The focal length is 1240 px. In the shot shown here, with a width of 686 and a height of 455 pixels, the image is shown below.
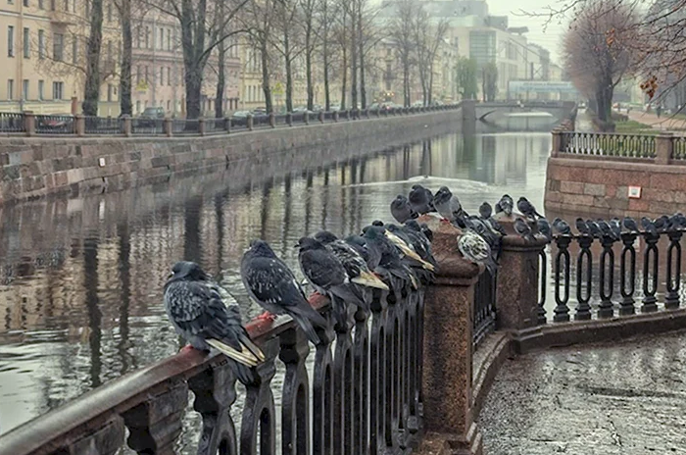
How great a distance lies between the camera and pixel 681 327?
10.3 meters

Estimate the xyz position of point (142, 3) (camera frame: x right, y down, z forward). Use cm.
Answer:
(-666, -745, 4159)

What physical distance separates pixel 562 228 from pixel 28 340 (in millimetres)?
7100

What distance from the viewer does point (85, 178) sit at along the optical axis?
115ft

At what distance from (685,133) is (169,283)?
39446mm

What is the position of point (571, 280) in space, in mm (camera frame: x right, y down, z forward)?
(3526, 824, 18985)

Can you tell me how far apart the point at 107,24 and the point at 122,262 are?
137 ft

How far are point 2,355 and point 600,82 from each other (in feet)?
158

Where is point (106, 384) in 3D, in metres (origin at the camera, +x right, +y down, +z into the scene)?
(-0.43, 0.29, 2.28)

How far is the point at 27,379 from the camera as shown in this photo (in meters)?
12.9

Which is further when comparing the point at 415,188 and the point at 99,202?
the point at 99,202

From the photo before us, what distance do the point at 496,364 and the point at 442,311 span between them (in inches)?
106

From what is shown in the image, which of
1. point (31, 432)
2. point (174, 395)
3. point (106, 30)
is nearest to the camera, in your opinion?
point (31, 432)

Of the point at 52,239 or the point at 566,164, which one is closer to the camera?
the point at 52,239

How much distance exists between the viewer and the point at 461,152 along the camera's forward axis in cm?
6865

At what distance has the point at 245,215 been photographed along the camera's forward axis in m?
30.5

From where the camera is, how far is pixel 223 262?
22227 mm

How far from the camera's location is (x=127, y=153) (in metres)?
38.3

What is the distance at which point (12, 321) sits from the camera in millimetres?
16398

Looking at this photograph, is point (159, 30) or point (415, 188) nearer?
point (415, 188)

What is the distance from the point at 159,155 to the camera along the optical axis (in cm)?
4072

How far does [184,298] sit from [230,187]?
1393 inches

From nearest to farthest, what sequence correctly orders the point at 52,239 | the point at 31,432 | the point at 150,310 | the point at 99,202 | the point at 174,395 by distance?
1. the point at 31,432
2. the point at 174,395
3. the point at 150,310
4. the point at 52,239
5. the point at 99,202
